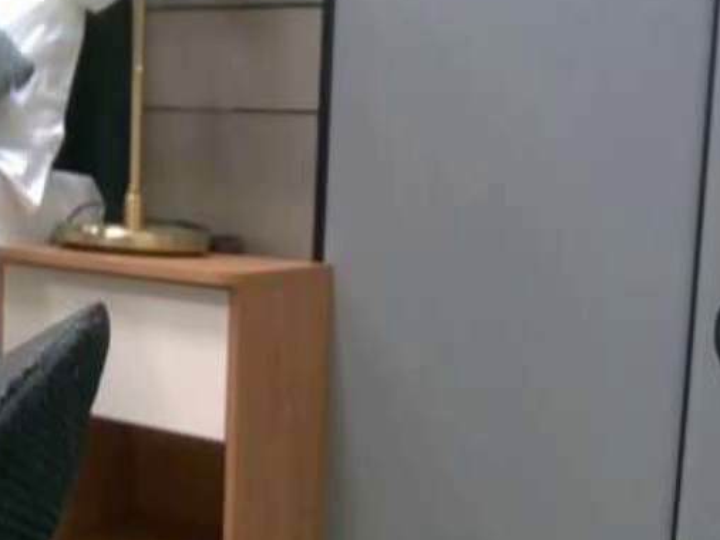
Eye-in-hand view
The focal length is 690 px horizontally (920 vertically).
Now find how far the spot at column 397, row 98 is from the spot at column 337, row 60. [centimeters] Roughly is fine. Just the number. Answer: 11
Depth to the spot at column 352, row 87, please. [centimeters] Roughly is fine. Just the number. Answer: 114
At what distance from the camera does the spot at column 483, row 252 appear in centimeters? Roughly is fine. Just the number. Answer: 109
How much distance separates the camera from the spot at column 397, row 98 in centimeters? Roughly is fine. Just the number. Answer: 112
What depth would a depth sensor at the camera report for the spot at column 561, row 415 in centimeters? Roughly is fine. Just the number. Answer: 106
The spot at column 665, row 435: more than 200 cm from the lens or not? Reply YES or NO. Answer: NO
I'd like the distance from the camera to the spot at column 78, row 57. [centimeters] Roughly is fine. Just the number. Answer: 121
